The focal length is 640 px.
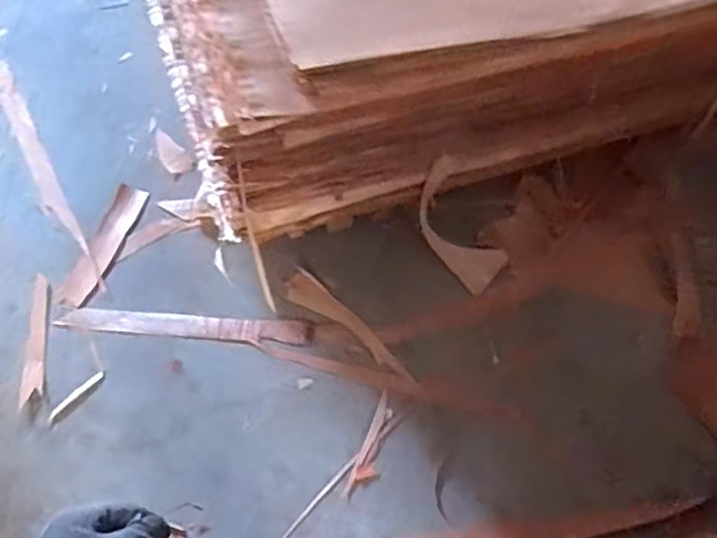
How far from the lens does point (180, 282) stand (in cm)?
133.1

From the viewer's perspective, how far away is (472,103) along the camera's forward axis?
1.10 m

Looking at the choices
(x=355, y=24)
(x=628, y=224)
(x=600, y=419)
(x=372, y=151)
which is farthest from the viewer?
(x=628, y=224)

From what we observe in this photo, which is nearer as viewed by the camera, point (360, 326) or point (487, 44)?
point (487, 44)

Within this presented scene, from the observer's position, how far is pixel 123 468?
3.844ft

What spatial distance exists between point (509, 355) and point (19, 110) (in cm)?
124.9

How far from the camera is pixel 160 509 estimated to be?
1143 millimetres

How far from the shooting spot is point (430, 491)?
1.19 m

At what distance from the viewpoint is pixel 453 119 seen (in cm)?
112.1

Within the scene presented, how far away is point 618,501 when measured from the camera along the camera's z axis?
122.3cm

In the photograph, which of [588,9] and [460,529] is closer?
[588,9]

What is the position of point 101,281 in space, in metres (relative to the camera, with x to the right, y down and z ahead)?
(-0.532, 0.026, 1.320)

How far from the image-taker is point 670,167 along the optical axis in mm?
1423

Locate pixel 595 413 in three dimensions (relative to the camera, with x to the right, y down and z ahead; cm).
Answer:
(46.6, 28.4, 125.4)

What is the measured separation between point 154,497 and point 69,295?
1.468 feet

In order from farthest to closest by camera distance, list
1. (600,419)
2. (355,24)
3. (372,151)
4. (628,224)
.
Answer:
(628,224) → (600,419) → (372,151) → (355,24)

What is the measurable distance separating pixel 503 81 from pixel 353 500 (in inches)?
31.50

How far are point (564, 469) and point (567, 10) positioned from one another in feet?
2.71

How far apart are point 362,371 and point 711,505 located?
0.72 metres

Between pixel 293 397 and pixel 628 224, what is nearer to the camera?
pixel 293 397

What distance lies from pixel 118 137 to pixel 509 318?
958 mm

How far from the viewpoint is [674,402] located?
49.76 inches

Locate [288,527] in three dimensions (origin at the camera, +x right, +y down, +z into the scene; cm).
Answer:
(-12.8, 47.2, 116.7)
